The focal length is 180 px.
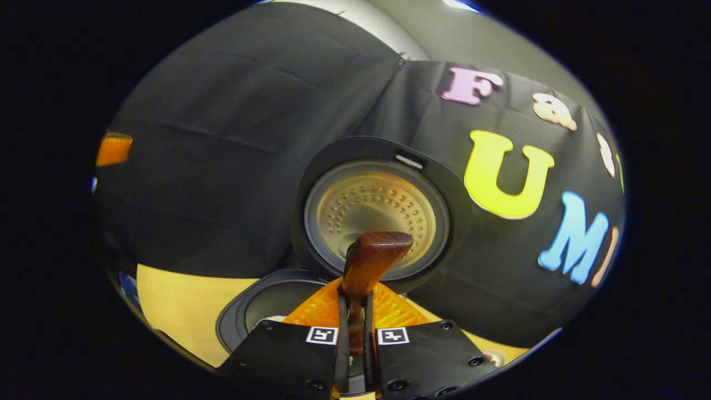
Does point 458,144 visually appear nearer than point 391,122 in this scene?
Yes

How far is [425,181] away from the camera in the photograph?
0.612 ft

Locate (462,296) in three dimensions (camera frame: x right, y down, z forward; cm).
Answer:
(38.3, 37.9, 47.6)

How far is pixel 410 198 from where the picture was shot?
205mm

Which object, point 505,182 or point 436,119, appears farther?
point 436,119

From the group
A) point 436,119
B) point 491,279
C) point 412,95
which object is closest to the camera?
point 491,279

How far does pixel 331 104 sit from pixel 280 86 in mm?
270

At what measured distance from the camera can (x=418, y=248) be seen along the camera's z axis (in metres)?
0.231

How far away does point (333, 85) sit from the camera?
694 millimetres

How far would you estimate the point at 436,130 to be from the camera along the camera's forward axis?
65.9cm

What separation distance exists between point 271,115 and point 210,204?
483 millimetres

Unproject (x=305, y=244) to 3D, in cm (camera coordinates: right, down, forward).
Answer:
(-7.8, 7.2, 26.1)

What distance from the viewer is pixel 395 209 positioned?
21.9 centimetres

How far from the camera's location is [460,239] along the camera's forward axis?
199 millimetres

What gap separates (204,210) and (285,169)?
0.415 m

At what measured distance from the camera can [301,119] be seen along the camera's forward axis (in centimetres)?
67.9

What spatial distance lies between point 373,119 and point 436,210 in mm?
815

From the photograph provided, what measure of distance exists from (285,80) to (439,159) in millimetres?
757

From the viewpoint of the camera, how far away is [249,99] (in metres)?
0.496

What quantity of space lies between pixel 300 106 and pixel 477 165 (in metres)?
0.773

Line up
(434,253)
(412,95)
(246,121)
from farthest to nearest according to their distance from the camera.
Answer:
(412,95), (246,121), (434,253)

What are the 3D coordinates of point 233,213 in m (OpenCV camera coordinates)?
(-0.520, 0.048, 0.621)

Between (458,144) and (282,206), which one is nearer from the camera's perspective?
(458,144)
